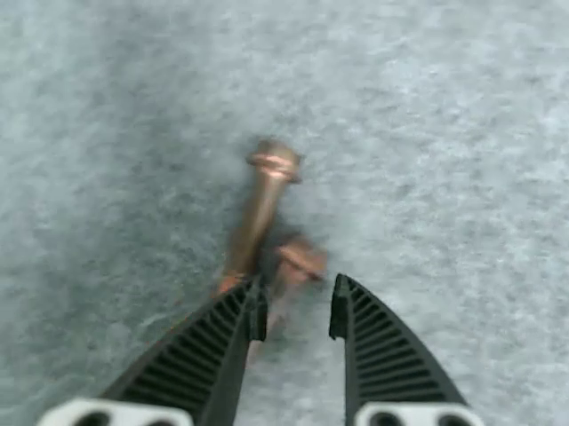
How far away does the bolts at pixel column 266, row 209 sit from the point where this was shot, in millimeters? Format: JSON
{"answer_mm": 137}
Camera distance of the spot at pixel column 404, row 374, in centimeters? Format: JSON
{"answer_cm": 8.6}
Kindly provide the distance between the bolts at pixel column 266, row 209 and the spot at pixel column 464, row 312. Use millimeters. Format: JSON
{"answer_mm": 74}
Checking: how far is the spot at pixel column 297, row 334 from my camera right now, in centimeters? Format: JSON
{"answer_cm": 13.4}
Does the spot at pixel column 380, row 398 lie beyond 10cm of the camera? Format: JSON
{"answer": false}
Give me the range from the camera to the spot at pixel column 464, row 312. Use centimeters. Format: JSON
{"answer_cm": 13.1}
